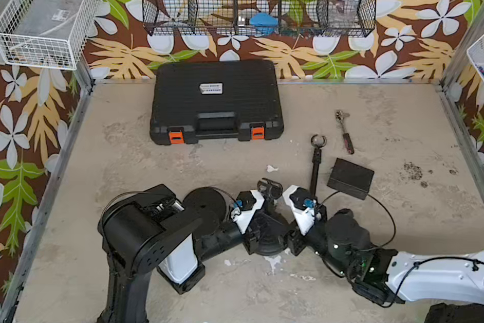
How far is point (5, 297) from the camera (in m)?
0.863
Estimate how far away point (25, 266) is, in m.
0.912
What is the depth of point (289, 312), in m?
0.806
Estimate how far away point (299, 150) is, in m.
1.067
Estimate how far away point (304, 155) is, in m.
1.059
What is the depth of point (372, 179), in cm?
96.8
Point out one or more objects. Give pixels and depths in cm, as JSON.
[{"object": "black phone holder plate", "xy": [352, 179], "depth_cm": 96.0}, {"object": "blue object in basket", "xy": [265, 23], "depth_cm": 96.5}, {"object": "black plastic tool case", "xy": [192, 100], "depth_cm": 108.7}, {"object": "red handled ratchet wrench", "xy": [339, 114], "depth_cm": 112.0}]
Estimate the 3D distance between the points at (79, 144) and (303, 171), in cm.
64.8
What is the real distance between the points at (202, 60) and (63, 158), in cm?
50.9
